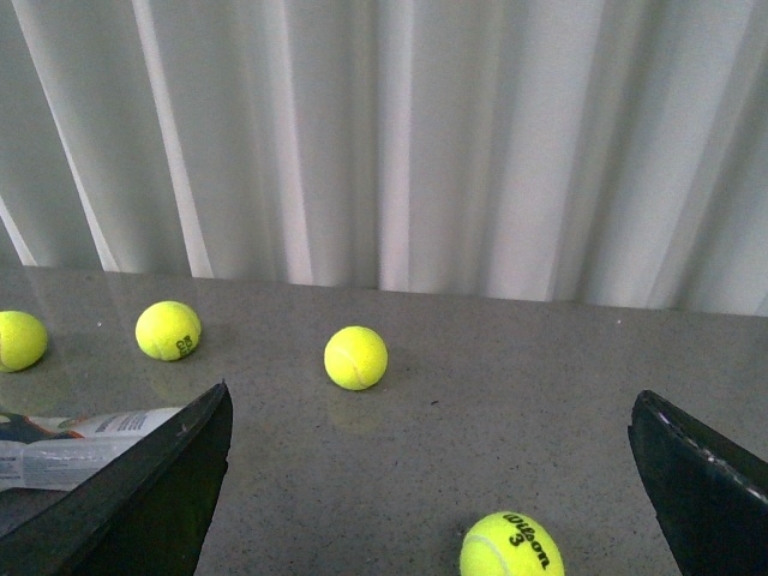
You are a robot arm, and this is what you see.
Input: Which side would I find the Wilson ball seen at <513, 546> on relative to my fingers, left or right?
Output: Right.
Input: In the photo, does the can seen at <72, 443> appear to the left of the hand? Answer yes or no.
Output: Yes.
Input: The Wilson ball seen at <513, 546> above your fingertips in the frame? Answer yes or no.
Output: No.
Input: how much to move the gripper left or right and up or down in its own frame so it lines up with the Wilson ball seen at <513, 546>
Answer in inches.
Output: Right by 2.9 inches, down by 8.9 inches.
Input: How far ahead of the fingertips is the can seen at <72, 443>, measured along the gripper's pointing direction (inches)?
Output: 7.3 inches.
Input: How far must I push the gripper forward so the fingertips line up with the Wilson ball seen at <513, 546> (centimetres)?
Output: 10.9 centimetres.
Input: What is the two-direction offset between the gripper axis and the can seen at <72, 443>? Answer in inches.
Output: Left by 9.9 inches, down by 8.5 inches.
